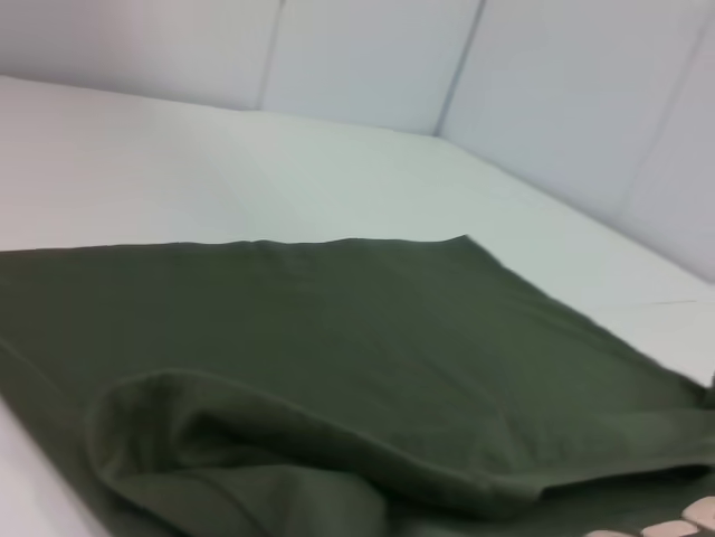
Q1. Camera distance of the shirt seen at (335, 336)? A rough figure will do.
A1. Approximately 0.47 meters.

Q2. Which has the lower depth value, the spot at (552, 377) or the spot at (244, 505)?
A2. The spot at (244, 505) is closer to the camera.

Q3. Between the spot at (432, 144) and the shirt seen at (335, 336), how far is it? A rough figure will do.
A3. It comes to 0.77 meters.

